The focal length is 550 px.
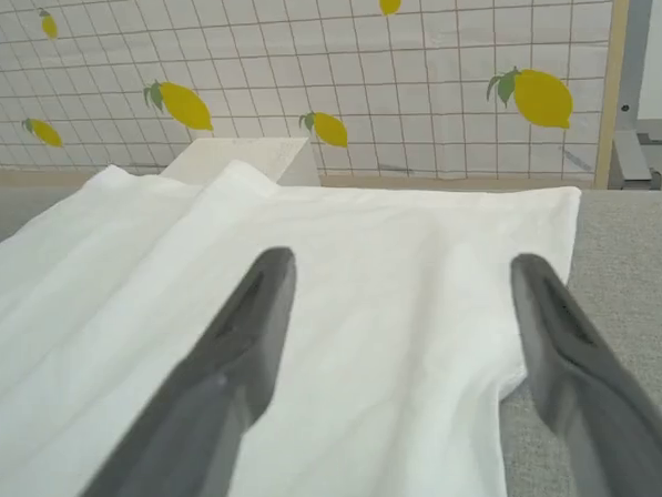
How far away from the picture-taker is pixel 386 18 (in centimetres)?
74.9

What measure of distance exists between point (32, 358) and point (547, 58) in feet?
2.262

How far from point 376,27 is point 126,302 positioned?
23.90 inches

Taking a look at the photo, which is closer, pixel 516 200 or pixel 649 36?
pixel 516 200

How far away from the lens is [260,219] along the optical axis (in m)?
0.344

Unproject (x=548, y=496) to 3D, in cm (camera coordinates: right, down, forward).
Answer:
(7.0, 8.0, 17.5)

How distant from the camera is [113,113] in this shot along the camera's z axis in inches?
40.60

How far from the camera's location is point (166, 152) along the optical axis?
1053mm

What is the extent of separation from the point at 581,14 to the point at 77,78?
849 millimetres

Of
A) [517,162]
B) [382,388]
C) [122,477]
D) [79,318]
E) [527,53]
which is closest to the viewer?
[122,477]

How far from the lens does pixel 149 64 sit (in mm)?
933

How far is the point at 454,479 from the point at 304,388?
0.070 meters

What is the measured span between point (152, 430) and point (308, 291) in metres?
0.204

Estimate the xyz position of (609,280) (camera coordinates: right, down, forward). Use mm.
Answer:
(130, 15, 246)

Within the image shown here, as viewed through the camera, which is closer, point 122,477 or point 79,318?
point 122,477

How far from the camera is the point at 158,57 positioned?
918mm

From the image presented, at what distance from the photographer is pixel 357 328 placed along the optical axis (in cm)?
24.9

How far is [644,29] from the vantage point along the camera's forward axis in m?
0.784

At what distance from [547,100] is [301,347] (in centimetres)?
64.7

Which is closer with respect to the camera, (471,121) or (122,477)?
(122,477)

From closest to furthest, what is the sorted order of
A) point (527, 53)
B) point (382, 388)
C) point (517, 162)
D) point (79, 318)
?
point (382, 388)
point (79, 318)
point (527, 53)
point (517, 162)

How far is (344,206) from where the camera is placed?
340 millimetres

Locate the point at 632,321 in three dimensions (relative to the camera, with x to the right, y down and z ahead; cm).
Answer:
(12.8, 3.1, 22.4)
